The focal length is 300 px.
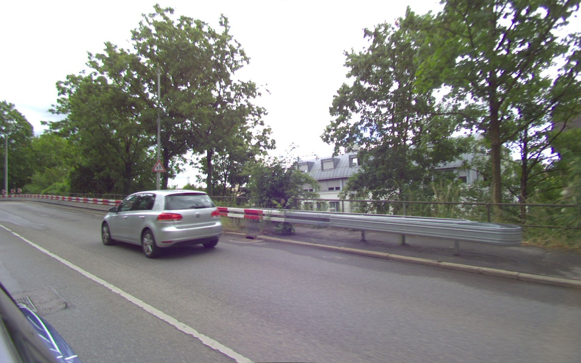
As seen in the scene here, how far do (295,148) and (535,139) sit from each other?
478 inches

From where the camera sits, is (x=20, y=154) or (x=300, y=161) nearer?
(x=300, y=161)

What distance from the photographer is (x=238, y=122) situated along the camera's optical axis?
52.4 ft

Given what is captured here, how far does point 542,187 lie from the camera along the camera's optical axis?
630 inches

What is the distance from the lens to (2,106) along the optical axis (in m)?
50.1

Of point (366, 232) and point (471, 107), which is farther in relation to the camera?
point (471, 107)

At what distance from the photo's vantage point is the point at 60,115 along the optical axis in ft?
98.8

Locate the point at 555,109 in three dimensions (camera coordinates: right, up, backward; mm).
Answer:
(7242, 1857, -8122)

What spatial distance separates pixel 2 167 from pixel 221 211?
205 feet

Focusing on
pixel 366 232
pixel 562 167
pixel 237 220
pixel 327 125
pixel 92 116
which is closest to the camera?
pixel 237 220

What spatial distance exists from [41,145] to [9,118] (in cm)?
594

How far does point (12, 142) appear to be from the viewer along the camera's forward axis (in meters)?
51.2

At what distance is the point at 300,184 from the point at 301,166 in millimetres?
1058

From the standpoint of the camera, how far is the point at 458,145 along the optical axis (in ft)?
57.4

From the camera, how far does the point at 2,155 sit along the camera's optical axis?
4845 centimetres

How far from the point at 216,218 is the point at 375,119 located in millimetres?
15480

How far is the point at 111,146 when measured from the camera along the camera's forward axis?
87.4ft

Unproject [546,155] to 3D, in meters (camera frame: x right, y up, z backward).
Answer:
(12.01, 1.10, -13.92)

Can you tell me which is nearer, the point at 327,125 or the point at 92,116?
the point at 327,125

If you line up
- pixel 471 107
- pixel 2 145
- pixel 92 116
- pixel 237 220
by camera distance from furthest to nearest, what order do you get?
pixel 2 145, pixel 92 116, pixel 471 107, pixel 237 220

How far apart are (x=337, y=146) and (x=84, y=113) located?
2148 centimetres

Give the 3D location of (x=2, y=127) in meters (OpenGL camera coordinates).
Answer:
(-44.86, 8.21, -47.85)

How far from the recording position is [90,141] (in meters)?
24.6
